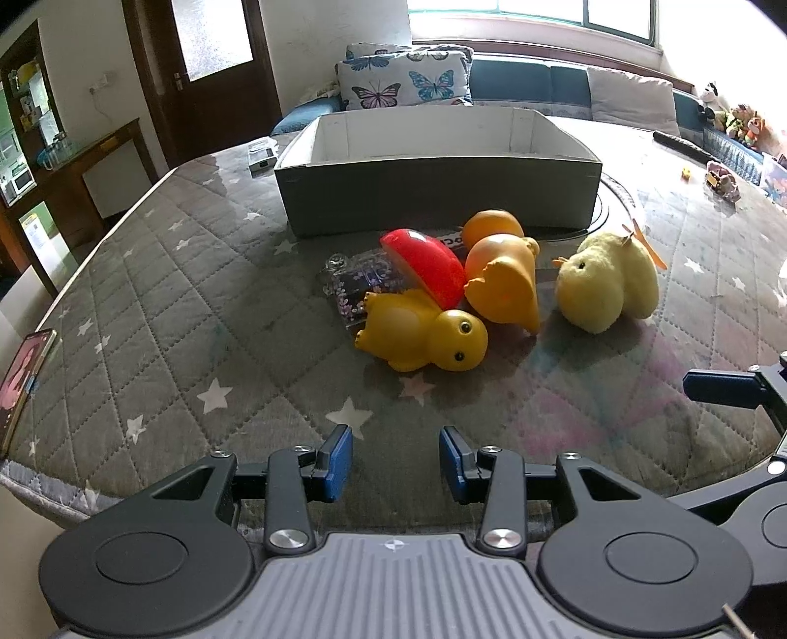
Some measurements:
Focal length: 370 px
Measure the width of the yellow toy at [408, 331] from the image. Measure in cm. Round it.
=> 4 cm
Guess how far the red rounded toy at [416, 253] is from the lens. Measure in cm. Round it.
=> 19 cm
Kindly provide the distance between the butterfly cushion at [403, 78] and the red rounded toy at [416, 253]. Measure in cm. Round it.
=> 161 cm
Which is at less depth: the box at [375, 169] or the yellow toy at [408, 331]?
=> the yellow toy
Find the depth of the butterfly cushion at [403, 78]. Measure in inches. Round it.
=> 52 in
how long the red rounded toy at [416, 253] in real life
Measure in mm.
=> 54 mm
